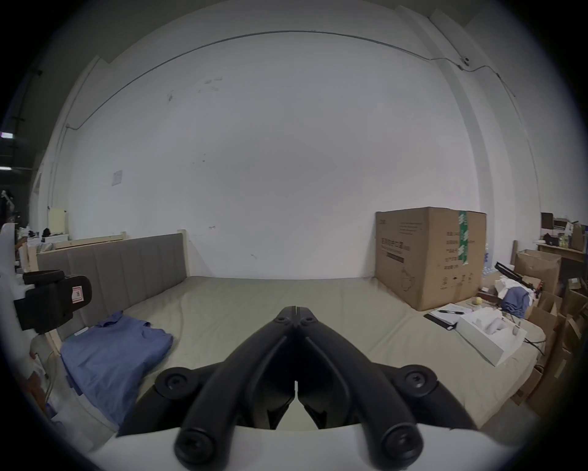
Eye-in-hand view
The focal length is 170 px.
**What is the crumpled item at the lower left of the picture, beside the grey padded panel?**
It is a piece of blue cloth or clothing.

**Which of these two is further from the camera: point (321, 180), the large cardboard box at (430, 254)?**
point (321, 180)

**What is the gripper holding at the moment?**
The gripper isn't holding anything; its black fingers are closed together with nothing between them.

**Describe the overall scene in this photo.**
A black gripper points across a wide, mostly bare beige surface towards a tall white wall. A grey padded panel and some blue fabric are on the left, while a big brown carton with green tape, a white box and assorted clutter are on the right.

